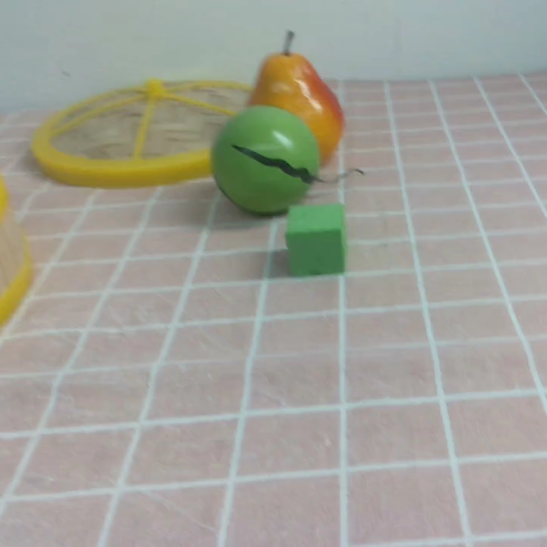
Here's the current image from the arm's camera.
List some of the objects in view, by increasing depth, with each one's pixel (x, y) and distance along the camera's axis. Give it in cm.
1. green cube: [316, 235]; 40.7 cm
2. green round fruit: [265, 160]; 44.9 cm
3. orange pear: [287, 80]; 52.0 cm
4. yellow basket lid: [157, 132]; 58.3 cm

